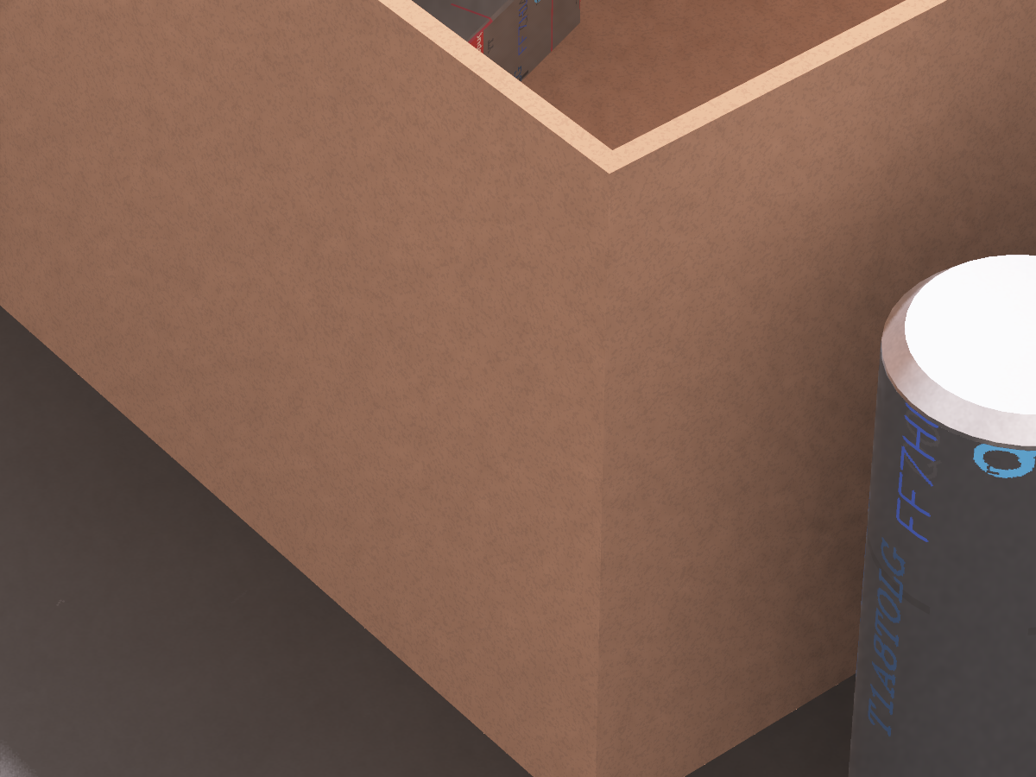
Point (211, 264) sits 95 centimeters from the camera.
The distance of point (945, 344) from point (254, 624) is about 20 centimeters.
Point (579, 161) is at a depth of 81 centimeters.
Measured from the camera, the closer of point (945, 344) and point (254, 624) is point (945, 344).
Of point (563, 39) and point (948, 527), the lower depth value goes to point (948, 527).
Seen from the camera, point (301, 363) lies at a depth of 93 centimeters.
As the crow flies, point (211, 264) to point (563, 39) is 19 centimeters.
